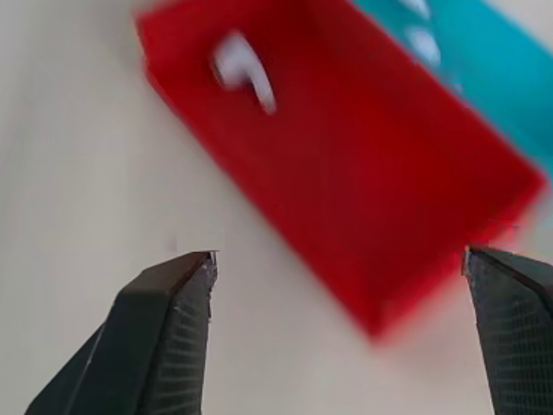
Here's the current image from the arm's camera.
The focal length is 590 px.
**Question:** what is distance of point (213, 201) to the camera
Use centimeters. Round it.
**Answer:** 24 centimeters.

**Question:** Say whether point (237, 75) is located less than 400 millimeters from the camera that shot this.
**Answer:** Yep.

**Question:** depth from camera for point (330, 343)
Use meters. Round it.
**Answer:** 0.20 meters.

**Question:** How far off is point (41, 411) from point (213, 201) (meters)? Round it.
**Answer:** 0.18 meters.

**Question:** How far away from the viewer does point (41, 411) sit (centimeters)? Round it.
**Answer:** 7 centimeters.

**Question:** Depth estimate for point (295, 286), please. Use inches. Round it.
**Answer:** 9 inches.

